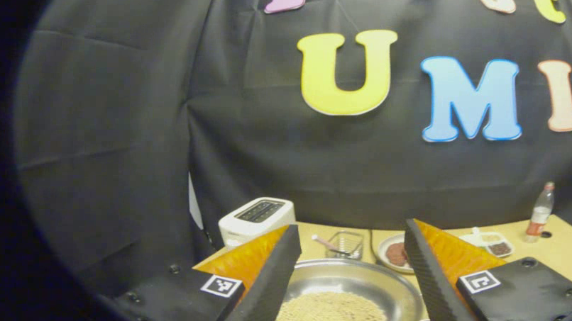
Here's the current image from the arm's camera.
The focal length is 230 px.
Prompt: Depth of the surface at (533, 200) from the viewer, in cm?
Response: Approximately 44.3 centimetres.

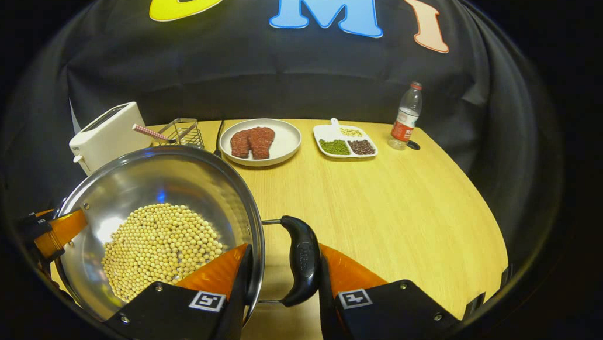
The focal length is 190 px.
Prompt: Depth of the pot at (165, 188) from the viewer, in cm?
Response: Approximately 20.6 centimetres.

